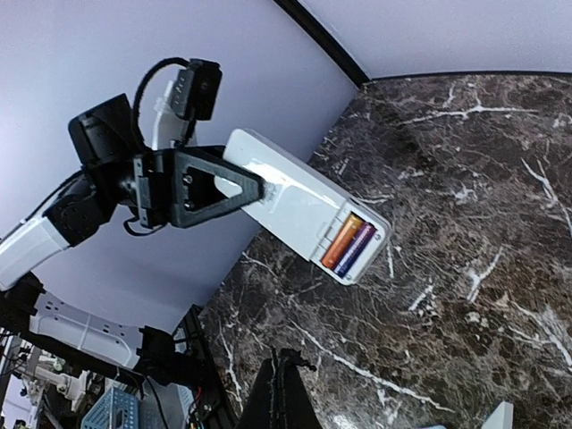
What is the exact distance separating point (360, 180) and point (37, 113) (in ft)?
2.132

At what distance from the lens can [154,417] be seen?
57.2 cm

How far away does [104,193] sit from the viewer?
0.971 ft

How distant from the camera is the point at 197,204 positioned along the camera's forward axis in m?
0.243

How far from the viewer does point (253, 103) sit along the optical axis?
2.133ft

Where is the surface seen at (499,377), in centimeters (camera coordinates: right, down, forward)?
(20.7, 15.1, 20.5)

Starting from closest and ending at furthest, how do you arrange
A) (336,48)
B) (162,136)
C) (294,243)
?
(294,243) → (162,136) → (336,48)

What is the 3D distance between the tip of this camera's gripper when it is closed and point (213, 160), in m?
0.174

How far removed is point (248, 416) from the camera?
0.061 m

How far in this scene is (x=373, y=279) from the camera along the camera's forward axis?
388 mm

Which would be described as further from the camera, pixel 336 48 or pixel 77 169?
pixel 336 48

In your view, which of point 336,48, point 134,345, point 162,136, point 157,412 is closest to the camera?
point 162,136

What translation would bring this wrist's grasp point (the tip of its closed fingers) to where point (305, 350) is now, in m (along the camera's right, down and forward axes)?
(0.039, 0.140, 0.311)

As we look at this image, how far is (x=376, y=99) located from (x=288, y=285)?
432 millimetres

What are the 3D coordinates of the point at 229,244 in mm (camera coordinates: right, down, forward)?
(-114, 69, 719)

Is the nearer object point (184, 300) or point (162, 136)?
point (162, 136)

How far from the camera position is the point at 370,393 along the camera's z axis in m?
0.297

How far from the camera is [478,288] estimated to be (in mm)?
271

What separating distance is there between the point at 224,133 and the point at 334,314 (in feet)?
1.444

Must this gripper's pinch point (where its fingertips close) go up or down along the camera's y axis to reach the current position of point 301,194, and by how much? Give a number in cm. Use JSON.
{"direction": "up", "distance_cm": 6.6}

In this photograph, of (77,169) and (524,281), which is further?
(77,169)

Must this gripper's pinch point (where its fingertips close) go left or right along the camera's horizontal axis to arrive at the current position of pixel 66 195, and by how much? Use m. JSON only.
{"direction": "left", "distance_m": 0.228}

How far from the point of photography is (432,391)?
248 millimetres

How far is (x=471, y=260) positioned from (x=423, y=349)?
11.2 centimetres

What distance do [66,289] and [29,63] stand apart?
19.65 inches

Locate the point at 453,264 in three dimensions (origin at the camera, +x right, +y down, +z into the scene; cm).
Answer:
(20.3, 5.7, 31.0)

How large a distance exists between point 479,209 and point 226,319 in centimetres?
49.1
